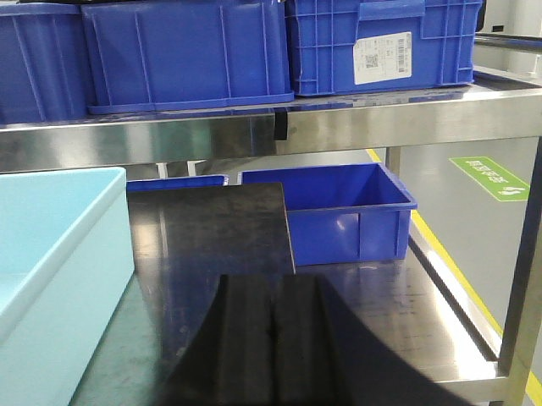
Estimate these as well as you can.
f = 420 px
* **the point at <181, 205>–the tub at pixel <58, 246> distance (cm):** 30
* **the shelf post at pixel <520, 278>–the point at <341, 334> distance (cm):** 73
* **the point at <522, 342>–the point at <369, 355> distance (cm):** 79
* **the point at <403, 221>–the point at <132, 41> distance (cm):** 77
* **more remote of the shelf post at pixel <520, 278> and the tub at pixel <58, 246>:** shelf post
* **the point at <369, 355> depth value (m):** 0.08
